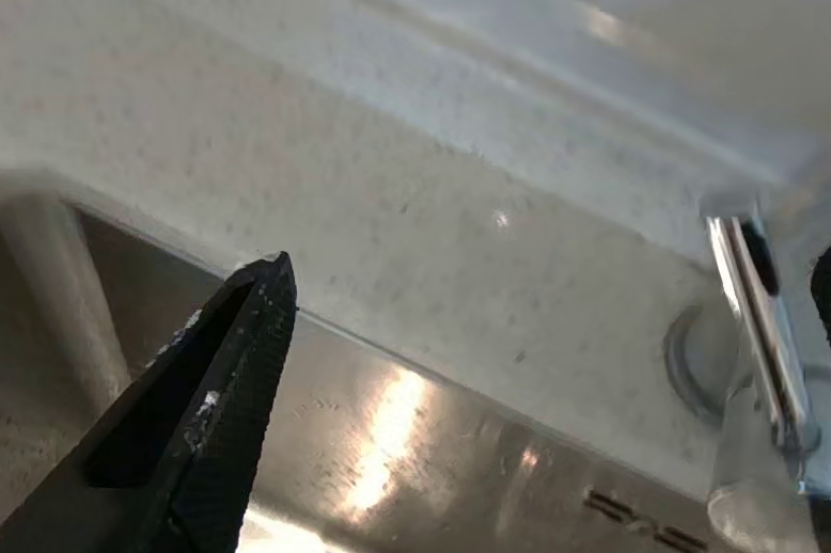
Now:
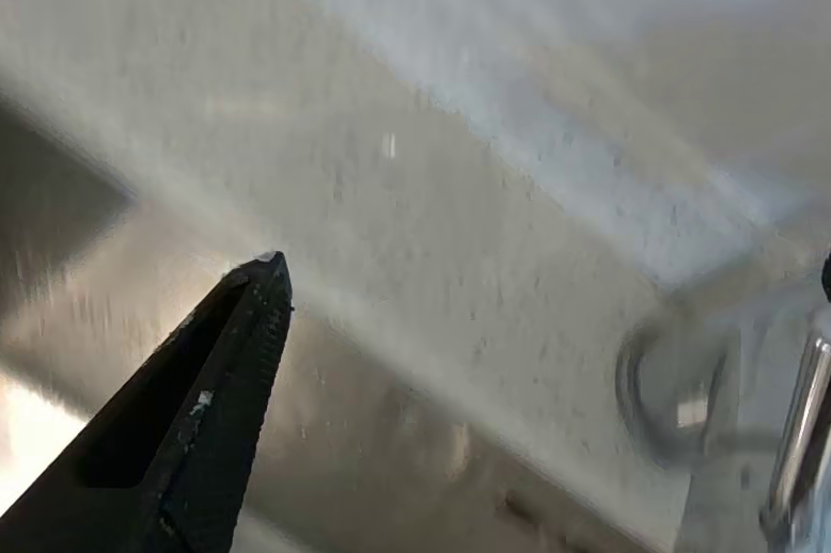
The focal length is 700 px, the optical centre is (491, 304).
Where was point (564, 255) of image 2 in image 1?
[593, 255]
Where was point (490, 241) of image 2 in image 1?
[519, 255]
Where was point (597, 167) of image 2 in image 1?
[606, 168]
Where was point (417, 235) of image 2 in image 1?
[450, 261]
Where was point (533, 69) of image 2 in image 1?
[526, 96]
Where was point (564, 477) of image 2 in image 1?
[627, 459]
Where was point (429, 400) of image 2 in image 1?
[486, 405]
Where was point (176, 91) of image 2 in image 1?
[232, 183]
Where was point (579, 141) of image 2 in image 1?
[583, 149]
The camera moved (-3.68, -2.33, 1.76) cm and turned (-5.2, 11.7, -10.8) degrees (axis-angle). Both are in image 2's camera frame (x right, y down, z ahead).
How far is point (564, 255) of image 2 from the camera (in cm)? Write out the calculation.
Match in image 1: (593, 255)
Lens distortion: small
Corrected for the turn = (593, 255) rotated by (5.2, -11.7, 10.8) degrees = (464, 198)
Disparity in x = 464 - 564 = -100 px
Pixels from centre = 464 - 491 = -27 px
Depth = (focal length * move right - pixels from centre * move ahead) / disparity = (700 * (-3.68) - (-27) * 1.76) / (-100) = (-2576 - (-47.52)) / (-100) = -2528.48 / (-100) = 25.3 cm
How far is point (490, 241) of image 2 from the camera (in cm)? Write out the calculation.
Match in image 1: (519, 255)
Lens distortion: small
Corrected for the turn = (519, 255) rotated by (5.2, -11.7, 10.8) degrees = (390, 182)
Disparity in x = 390 - 490 = -100 px
Pixels from centre = 390 - 491 = -101 px
Depth = (focal length * move right - pixels from centre * move ahead) / disparity = (700 * (-3.68) - (-101) * 1.76) / (-100) = (-2576 - (-177.76)) / (-100) = -2398.24 / (-100) = 24.0 cm
